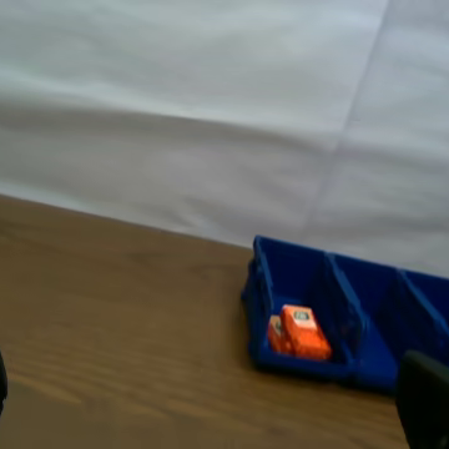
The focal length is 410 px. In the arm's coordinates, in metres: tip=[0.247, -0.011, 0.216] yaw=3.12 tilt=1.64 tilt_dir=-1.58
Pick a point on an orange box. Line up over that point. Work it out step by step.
Orange box: pixel (302, 329)
Going straight down, the gripper lands: below the picture
Gap right in the picture ≈ 0.138 m
Gap up in the picture ≈ 0.272 m
Picture right, in the arm's axes = (cos(yaw), sin(yaw)) = (cos(3.12), sin(3.12)) = (-1.000, 0.022)
Picture up, in the arm's axes = (-sin(yaw), cos(yaw)) = (-0.022, -1.000)
Move = gap right × picture right + gap up × picture up = 0.138 × (-1.000, 0.022) + 0.272 × (-0.022, -1.000) = (-0.144, -0.269) m
Goal = tip + move = (0.247, -0.011) + (-0.144, -0.269) = (0.103, -0.280) m
Length of the move = √((-0.144)² + (-0.269)²) = 0.305 m
Lined up before the move (within 0.02 m)? 0.305 ≥ 0.02, so no
